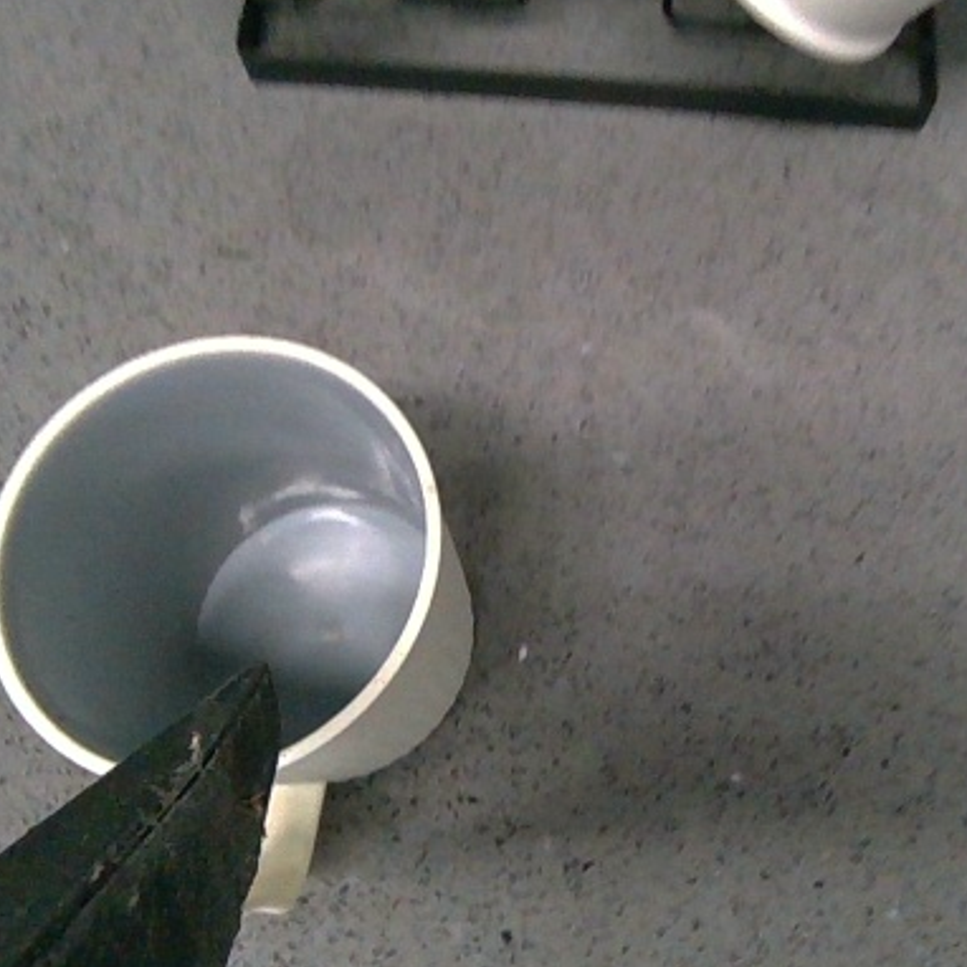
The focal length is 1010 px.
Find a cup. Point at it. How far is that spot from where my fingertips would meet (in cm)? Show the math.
Where the fingertips would meet: at (673, 689), depth ≈ 10.0 cm
Cup: at (224, 512), depth ≈ 25.8 cm
Forward = object depth - fingertip depth = 25.8 - 10.0 = 15.8 cm
Right of the fingertips ≈ -10.3 cm
Down from the fingertips ≈ -1.0 cm
Distance = √(forward² + right² + down²) = √(15.8² + (-10.3)² + (-1.0)²) = 18.9 cm
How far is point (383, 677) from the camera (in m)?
0.172
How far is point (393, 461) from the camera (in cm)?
21.1
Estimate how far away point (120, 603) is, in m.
0.217
